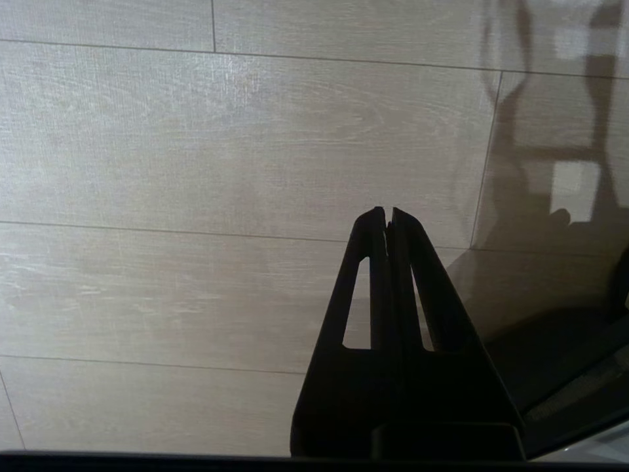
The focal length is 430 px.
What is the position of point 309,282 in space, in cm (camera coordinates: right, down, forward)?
(-0.4, 5.6, 51.9)

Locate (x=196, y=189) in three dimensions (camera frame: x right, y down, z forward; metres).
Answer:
(-0.129, -0.052, 0.488)

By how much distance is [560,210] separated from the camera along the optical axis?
17.93 inches

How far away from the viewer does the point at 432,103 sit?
1.401ft

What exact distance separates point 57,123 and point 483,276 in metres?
0.504

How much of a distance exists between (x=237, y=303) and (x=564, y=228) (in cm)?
39.8

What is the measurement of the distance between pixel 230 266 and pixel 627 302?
1.499 feet

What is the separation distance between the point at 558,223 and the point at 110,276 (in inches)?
21.13

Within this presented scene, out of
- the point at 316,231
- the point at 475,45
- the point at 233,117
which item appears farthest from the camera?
the point at 316,231

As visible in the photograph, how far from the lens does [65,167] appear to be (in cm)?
49.4

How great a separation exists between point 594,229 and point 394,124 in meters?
0.261

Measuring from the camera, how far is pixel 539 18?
388 mm

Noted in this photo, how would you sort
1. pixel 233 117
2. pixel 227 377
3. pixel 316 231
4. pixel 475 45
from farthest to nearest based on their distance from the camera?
pixel 227 377, pixel 316 231, pixel 233 117, pixel 475 45

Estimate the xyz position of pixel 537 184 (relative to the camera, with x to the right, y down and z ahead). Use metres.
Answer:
(0.245, -0.057, 0.448)

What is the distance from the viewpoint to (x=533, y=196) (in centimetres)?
45.3

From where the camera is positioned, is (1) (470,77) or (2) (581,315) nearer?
(1) (470,77)

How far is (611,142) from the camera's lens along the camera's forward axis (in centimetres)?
42.2

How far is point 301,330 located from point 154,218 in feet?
0.728

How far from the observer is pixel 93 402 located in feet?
2.059

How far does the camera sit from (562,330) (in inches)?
18.88

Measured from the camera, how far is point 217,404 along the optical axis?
1.995 feet

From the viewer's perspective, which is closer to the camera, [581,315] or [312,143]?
[312,143]

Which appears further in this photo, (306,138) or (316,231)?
(316,231)
